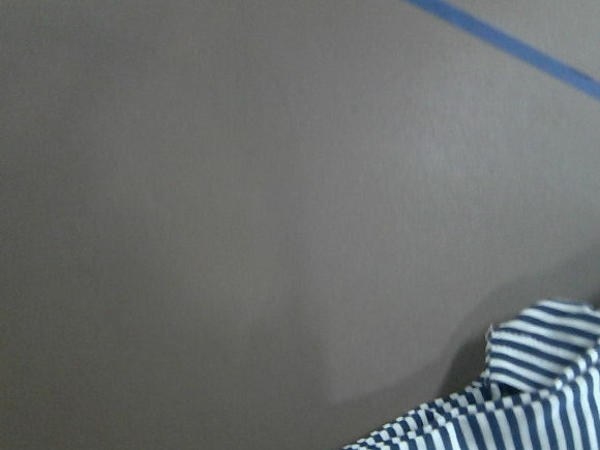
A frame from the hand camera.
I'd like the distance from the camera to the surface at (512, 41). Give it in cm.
25.9 cm
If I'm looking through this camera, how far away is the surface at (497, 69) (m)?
0.254 m
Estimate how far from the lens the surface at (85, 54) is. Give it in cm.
20.1 cm
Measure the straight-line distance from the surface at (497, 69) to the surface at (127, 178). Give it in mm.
193 mm
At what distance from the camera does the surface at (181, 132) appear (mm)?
205 mm
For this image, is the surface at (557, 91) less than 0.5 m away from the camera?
yes
